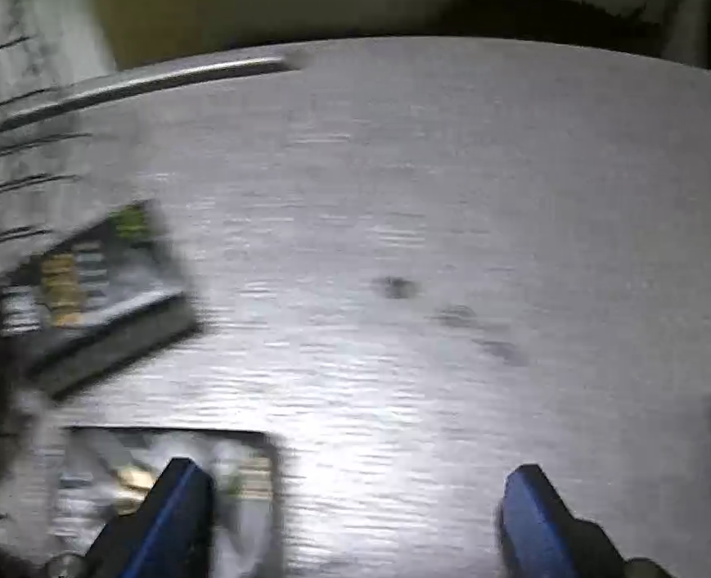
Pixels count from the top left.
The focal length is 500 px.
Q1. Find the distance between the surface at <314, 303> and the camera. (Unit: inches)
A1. 6.3 in

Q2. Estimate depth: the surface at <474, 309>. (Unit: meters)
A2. 0.159 m

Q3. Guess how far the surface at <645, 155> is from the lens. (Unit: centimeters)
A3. 20.1 cm

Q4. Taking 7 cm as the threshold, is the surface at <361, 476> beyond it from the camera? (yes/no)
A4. Yes

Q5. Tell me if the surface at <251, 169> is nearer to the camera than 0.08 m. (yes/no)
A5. No

